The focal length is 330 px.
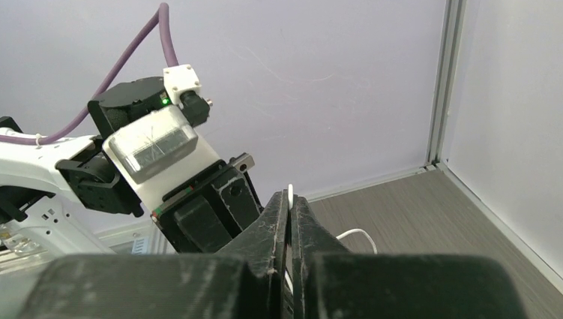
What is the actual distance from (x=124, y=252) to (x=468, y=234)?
81.4 centimetres

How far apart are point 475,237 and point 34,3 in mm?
958

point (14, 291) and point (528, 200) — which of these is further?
point (14, 291)

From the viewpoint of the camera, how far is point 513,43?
580mm

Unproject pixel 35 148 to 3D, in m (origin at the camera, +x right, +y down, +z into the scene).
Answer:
(-0.280, -0.013, 0.379)

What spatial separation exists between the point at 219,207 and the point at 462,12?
72.7 cm

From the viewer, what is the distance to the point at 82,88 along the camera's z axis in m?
0.669

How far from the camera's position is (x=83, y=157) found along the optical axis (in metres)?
0.350

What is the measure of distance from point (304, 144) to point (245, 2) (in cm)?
35.9

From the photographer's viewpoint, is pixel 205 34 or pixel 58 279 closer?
pixel 58 279

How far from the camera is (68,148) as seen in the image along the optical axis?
0.355 m

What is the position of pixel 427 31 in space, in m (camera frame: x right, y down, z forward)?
(0.332, -0.291, 0.723)

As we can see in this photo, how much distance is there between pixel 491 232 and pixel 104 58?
34.54 inches

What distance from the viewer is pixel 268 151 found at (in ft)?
2.721

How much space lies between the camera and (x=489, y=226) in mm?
695

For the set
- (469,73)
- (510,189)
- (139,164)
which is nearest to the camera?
(139,164)

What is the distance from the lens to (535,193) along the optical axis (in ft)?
1.983

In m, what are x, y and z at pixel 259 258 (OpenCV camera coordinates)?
(-0.005, 0.024, 0.077)

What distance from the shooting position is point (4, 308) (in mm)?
738

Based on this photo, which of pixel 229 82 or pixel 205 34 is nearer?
pixel 205 34

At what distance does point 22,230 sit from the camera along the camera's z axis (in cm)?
46.3

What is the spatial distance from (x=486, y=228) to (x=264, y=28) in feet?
2.113

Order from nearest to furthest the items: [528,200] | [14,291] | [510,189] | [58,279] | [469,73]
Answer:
[58,279] < [528,200] < [510,189] < [469,73] < [14,291]
